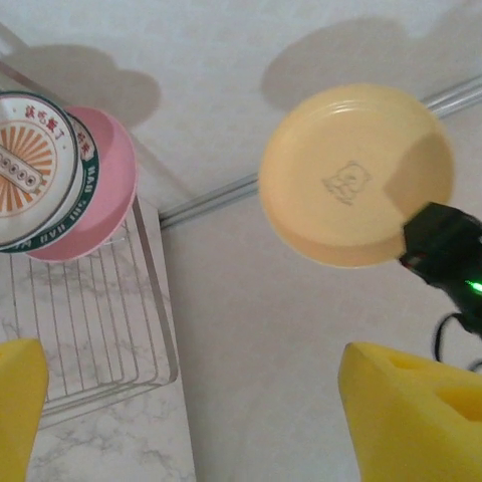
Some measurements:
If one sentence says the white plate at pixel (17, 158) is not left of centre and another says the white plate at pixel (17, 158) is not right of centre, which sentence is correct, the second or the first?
The second
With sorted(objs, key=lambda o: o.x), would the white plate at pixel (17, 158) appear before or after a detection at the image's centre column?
Before
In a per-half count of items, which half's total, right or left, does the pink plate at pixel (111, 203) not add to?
Right
